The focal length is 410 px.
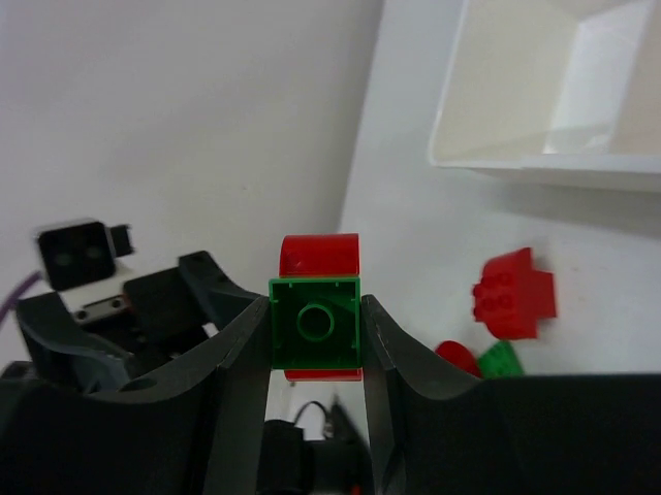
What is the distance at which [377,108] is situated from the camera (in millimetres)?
650

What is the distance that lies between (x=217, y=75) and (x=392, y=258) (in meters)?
0.44

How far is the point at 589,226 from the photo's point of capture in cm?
26.4

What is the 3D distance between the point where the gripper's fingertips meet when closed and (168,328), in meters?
0.15

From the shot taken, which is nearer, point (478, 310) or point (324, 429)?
point (478, 310)

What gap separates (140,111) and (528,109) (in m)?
0.60

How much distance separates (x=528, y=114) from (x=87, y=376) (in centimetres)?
32.7

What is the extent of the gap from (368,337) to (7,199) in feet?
2.39

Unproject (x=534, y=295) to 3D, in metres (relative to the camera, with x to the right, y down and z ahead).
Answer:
(0.136, 0.030, 0.273)

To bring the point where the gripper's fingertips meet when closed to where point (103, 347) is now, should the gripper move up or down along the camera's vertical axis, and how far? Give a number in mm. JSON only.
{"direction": "down", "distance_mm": 24}

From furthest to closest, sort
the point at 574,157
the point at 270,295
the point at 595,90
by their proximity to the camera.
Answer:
1. the point at 595,90
2. the point at 574,157
3. the point at 270,295

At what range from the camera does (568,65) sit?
0.29m

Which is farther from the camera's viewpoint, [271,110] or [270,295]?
[271,110]

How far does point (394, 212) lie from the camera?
0.54 metres

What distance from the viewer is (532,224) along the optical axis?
310 mm

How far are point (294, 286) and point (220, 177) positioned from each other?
0.62m

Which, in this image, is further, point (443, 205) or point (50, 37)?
point (50, 37)

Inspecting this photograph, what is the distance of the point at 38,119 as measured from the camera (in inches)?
24.33

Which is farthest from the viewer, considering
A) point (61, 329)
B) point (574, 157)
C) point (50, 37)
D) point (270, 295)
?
point (50, 37)

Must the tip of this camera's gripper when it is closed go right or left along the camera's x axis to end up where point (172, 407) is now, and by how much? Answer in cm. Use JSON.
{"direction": "left", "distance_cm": 1.7}

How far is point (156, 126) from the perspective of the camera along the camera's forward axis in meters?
0.67

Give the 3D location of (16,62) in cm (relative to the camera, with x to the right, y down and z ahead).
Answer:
(-46.9, -27.9, 59.9)

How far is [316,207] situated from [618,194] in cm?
56.8

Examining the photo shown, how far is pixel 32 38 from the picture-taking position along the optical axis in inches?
23.65

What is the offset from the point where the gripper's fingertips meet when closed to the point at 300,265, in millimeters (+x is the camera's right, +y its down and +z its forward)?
(-8, -13, 11)

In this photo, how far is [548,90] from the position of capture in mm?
298

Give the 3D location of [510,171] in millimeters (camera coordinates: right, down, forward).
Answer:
(98, -44, 224)
